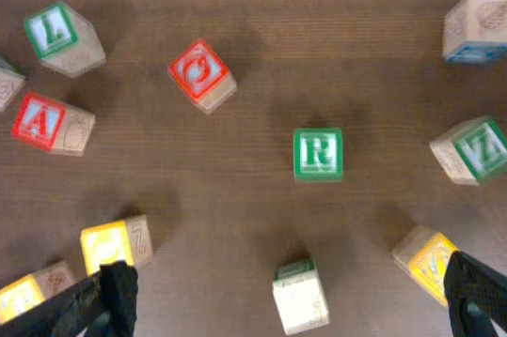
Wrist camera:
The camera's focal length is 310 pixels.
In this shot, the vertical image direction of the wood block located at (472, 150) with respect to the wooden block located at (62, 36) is down.
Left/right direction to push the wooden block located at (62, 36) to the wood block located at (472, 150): right.
